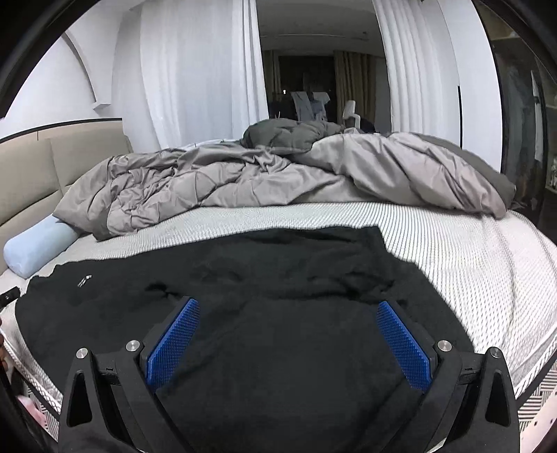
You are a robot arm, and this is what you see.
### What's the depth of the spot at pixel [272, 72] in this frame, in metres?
The spot at pixel [272, 72] sits about 2.703m away.

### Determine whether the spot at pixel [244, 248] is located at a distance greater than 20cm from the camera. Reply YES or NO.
YES.

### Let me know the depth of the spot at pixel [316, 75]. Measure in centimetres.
Close to 302.3cm.

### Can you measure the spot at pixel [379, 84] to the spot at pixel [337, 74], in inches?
Looks like 31.7in.

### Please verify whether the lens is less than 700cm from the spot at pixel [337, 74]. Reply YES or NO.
YES.

